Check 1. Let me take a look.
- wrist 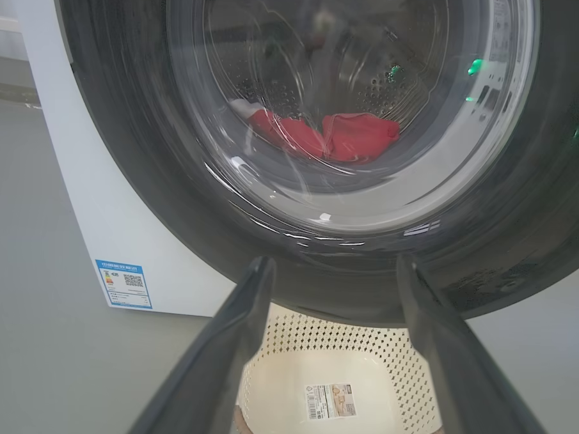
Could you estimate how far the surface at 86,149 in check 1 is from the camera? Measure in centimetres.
39.2 cm
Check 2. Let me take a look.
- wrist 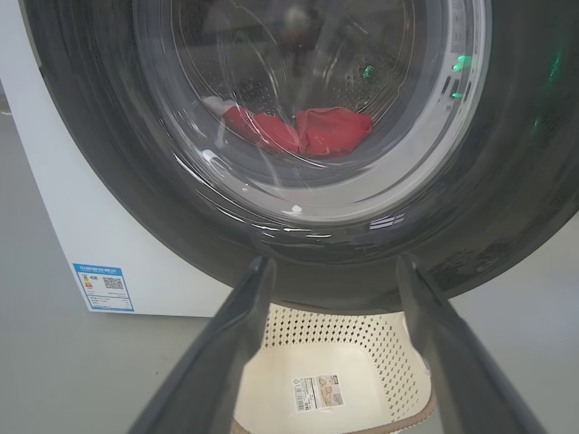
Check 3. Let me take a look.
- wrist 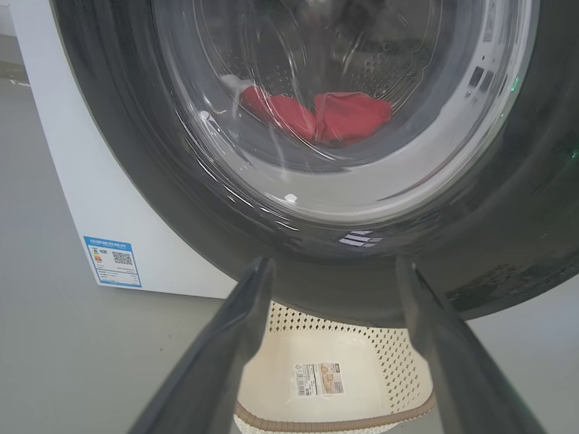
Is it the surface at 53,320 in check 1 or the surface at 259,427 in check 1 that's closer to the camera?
the surface at 259,427 in check 1
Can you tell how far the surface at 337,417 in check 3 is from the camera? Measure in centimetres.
46.1 cm
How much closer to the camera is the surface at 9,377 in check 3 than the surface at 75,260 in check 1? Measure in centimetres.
19.9 cm
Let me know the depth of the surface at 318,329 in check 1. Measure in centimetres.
54.5 cm
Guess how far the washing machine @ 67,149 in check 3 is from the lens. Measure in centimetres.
42.4 cm
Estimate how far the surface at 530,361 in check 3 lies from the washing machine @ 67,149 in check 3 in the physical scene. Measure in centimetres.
93.2 cm
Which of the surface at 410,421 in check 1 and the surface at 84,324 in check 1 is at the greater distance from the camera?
the surface at 84,324 in check 1
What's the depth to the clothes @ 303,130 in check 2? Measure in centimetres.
46.1 cm
